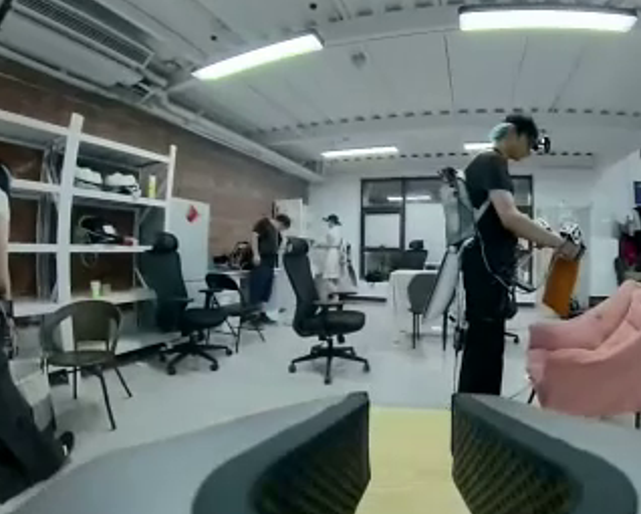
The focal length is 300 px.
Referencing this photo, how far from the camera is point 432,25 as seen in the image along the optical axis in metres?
1.792

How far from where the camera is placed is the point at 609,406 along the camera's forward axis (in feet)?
2.814

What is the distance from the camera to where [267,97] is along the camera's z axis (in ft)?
11.838

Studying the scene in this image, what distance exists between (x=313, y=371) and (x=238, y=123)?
3.740 meters

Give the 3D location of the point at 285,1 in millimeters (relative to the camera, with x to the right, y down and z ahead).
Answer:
(-375, -1923, 1949)

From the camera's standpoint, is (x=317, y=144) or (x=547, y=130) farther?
(x=317, y=144)

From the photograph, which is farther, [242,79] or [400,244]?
[400,244]

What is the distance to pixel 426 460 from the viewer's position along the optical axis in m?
0.386

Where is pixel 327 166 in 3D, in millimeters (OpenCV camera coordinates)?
(97, -1736, 5749)

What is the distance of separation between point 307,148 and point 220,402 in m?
4.245

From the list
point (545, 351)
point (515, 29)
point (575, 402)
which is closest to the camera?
point (575, 402)

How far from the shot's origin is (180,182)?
3.785 m

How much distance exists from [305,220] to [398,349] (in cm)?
306.0

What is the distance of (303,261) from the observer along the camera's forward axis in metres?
2.755

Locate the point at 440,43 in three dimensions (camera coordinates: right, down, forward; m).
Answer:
(0.968, -1.927, 2.208)

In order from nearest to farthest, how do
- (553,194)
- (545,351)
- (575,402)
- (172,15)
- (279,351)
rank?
(575,402) → (545,351) → (172,15) → (279,351) → (553,194)

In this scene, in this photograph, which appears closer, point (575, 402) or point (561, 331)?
point (575, 402)

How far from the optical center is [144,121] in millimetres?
3233

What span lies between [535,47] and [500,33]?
0.402 meters

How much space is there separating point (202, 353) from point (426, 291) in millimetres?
2172

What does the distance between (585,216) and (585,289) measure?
1.328 m

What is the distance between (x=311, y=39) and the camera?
75.28 inches

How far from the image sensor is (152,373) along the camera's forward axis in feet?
8.049
